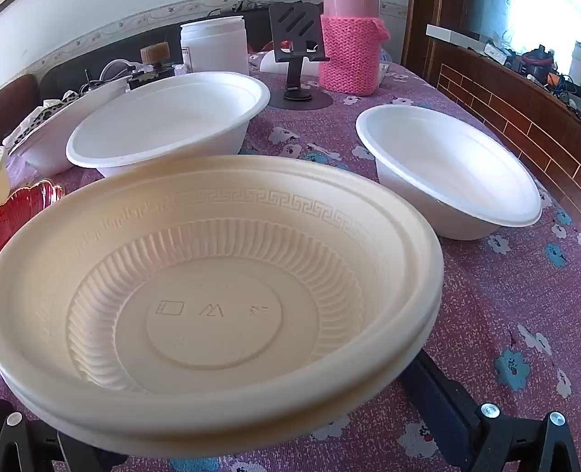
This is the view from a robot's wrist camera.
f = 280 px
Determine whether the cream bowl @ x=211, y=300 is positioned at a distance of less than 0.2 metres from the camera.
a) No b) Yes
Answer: b
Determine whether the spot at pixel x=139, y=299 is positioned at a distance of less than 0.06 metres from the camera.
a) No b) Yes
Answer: a
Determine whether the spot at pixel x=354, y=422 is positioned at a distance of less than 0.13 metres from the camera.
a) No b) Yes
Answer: b
